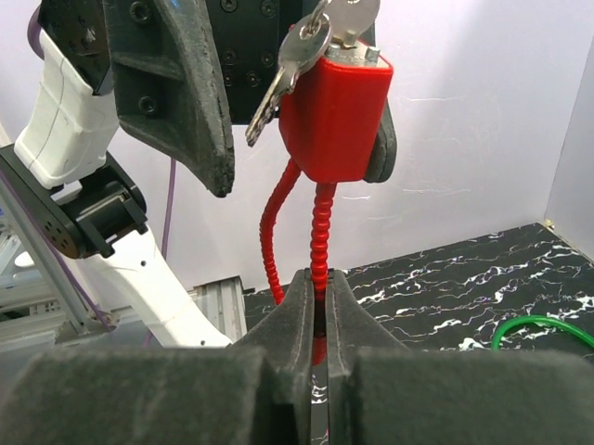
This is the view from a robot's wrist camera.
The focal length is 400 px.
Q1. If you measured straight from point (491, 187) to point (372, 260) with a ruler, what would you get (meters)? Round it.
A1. about 0.31 meters

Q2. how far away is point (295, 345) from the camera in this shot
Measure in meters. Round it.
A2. about 0.08 meters

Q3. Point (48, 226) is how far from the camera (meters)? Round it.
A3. about 0.43 meters

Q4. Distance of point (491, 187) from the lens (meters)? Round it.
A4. about 0.86 meters

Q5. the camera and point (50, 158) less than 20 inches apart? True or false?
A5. true

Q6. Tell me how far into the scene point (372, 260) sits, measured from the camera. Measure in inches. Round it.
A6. about 34 inches

